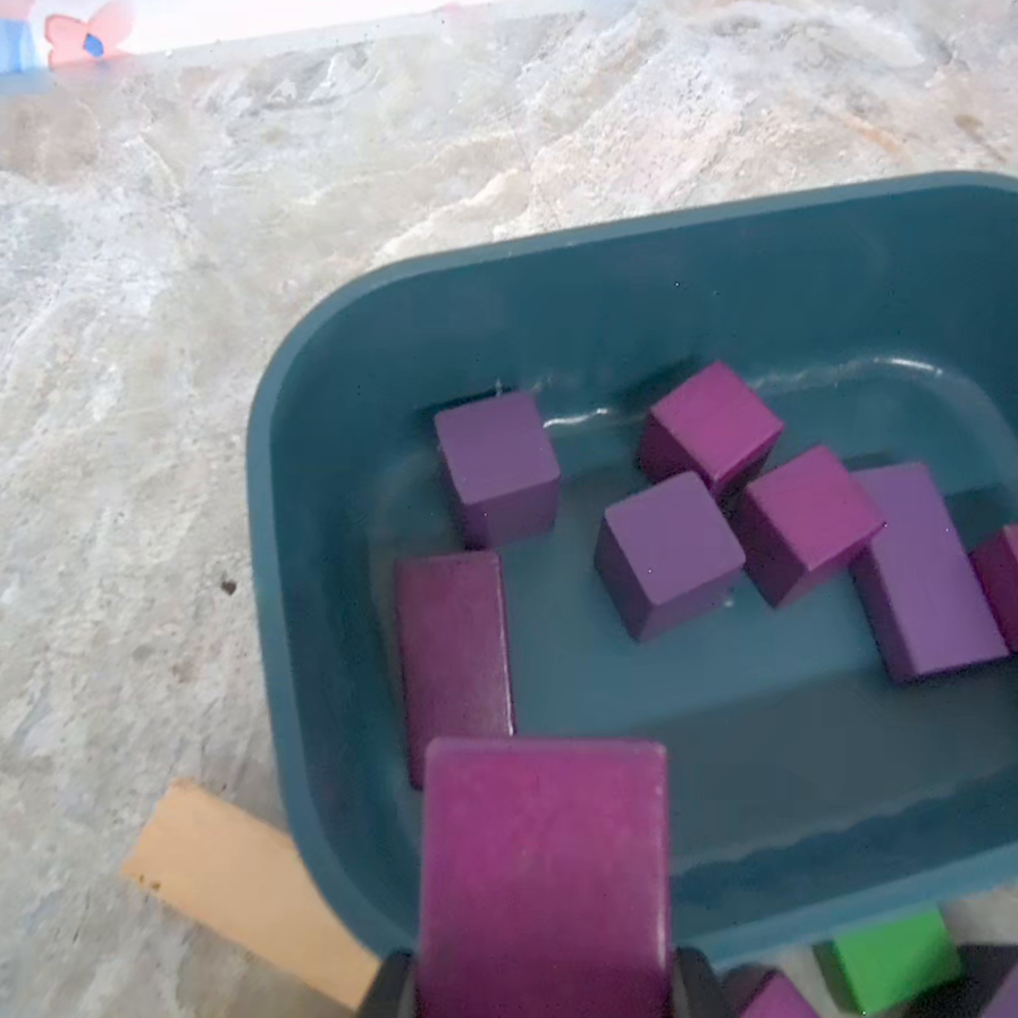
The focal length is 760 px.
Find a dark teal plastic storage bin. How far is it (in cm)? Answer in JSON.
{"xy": [955, 326], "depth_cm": 24.8}
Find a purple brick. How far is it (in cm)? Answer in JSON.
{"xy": [932, 619], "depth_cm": 21.3}
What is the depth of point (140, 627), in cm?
22.2
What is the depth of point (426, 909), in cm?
8.2
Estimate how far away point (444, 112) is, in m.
0.310
